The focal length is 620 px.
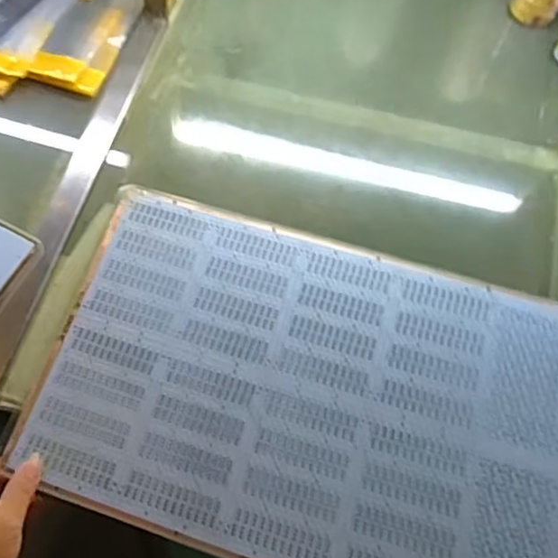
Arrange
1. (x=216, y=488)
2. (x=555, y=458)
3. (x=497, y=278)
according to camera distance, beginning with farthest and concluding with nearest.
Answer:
(x=497, y=278)
(x=555, y=458)
(x=216, y=488)

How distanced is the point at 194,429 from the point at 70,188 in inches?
10.68

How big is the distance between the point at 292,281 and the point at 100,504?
264 millimetres

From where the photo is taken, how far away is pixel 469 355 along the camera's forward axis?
58.2 cm

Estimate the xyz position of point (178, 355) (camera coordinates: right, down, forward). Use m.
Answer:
(-0.089, 0.068, 0.535)

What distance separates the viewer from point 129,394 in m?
0.51

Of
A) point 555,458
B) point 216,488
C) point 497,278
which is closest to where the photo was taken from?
point 216,488

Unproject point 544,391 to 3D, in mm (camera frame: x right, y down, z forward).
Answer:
(219, 98, 574)

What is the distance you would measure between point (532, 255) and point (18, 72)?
0.55m

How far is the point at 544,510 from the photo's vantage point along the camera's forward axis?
524 millimetres

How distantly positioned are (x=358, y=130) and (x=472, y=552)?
1.363 feet

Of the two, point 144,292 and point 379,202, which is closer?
point 144,292

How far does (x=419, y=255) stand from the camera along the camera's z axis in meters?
0.64

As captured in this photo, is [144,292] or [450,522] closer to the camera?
[450,522]

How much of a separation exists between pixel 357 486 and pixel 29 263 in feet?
1.15

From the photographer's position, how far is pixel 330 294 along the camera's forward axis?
0.59 meters

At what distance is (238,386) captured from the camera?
1.744ft

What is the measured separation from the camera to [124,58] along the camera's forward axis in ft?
2.26

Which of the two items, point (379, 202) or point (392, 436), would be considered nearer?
point (392, 436)

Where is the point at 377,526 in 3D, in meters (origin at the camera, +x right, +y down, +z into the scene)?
(0.074, 0.194, 0.496)

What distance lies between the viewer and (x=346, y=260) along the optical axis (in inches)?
23.97

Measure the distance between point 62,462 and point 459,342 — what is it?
360 millimetres

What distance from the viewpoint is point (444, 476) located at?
52.6 centimetres
